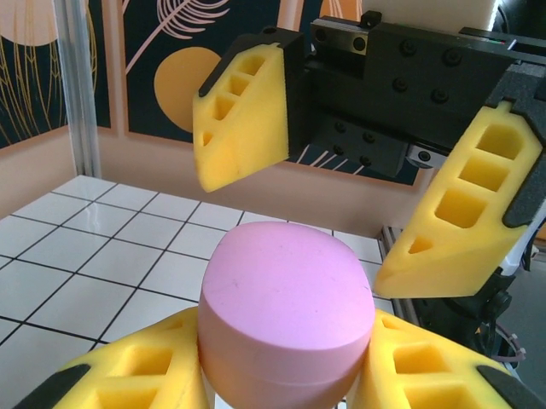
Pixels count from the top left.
- the spot at pixel (71, 88) camera depth: 71.7 cm
- the spot at pixel (179, 170) z-depth: 80.6 cm
- the spot at pixel (364, 37) depth estimate: 14.4 cm
